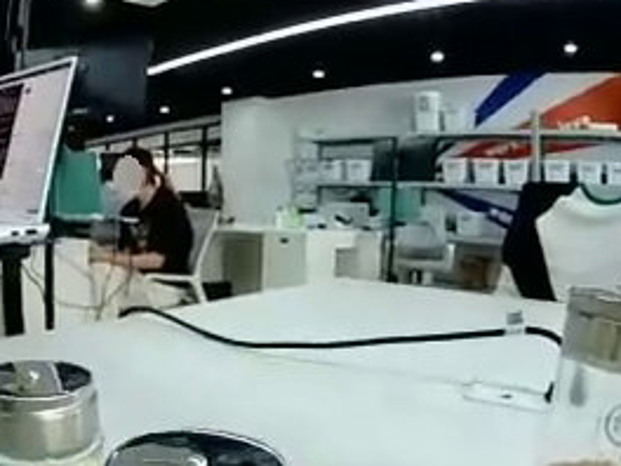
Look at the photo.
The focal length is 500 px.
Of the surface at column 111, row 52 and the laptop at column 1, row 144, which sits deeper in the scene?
surface at column 111, row 52
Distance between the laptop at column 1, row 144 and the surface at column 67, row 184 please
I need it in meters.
1.16
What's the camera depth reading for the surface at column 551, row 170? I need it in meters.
4.47
